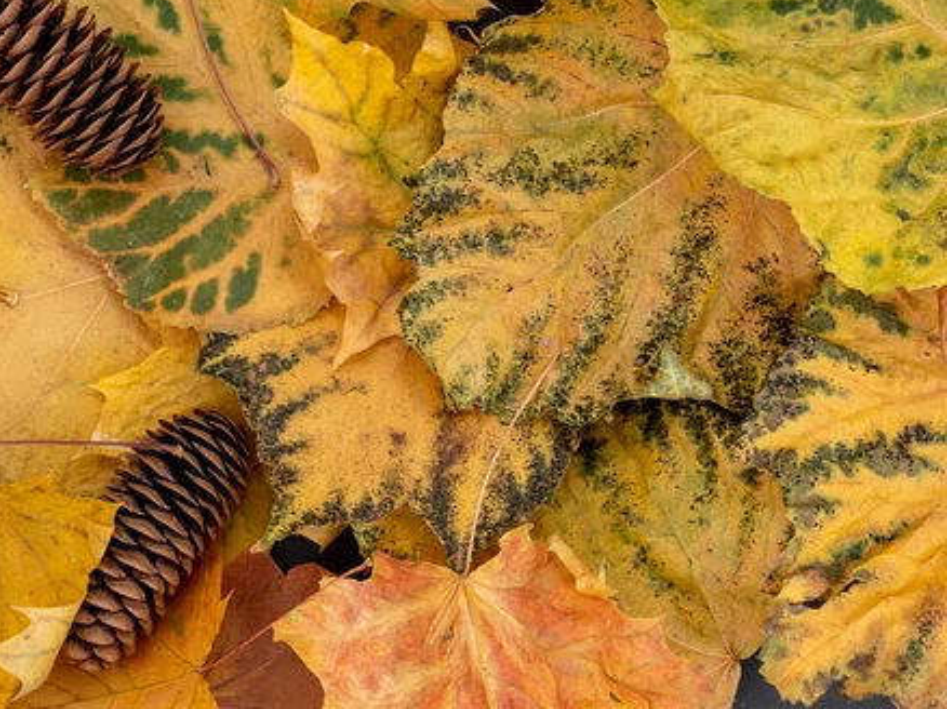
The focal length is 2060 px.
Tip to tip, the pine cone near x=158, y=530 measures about ten centimetres.
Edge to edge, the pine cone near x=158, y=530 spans four centimetres.
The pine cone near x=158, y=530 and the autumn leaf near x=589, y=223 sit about eighteen centimetres from each other.
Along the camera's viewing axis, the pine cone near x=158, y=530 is seventy-two centimetres out.
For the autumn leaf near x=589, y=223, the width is fourteen centimetres.
